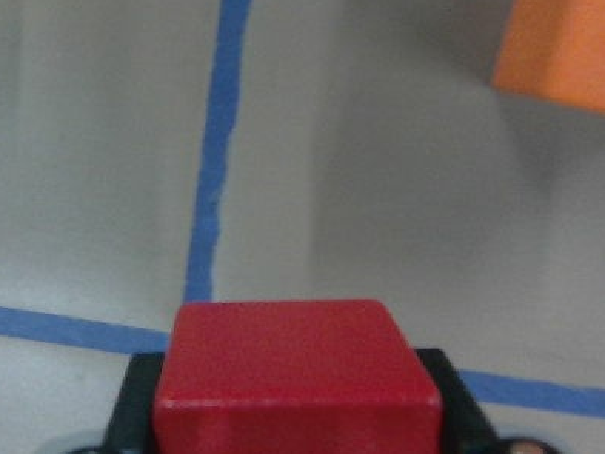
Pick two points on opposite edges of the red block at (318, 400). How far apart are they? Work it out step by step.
Actual size ≈ 5.0 cm
Opposite edges: (156, 400), (439, 400)
Size in the image = 439 − 156 = 283 px
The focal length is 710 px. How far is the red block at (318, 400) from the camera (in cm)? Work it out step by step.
Distance from the camera = focal length × actual size ÷ size in the image = 710 × 5.0 ÷ 283 = 12.5 cm
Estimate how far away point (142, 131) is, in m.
0.232
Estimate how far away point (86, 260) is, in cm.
23.8
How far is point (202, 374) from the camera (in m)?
0.132
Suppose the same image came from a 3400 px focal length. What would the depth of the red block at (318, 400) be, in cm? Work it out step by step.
Distance from the camera = focal length × actual size ÷ size in the image = 3400 × 5.0 ÷ 283 = 60.1 cm
